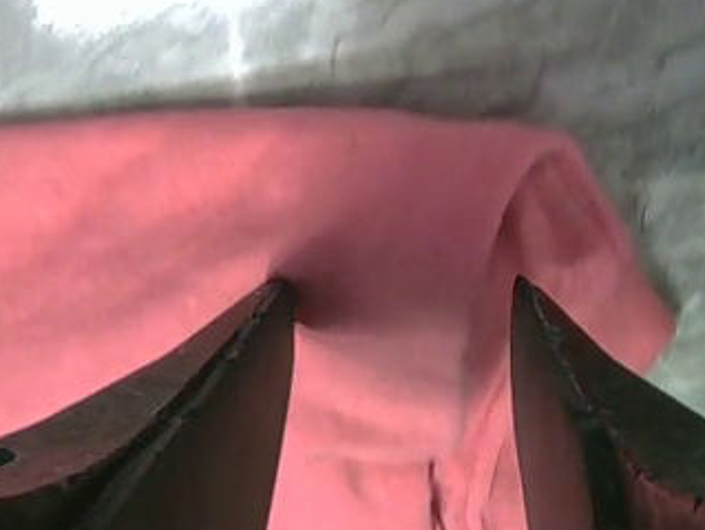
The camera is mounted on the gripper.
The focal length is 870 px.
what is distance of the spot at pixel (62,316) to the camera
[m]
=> approx. 0.193 m
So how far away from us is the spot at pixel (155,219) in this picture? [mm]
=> approx. 173 mm
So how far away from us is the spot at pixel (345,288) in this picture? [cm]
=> approx. 17.0 cm
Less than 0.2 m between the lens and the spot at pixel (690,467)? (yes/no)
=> yes
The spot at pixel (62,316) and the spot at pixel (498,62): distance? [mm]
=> approx. 110 mm
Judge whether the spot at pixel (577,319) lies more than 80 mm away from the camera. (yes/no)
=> yes
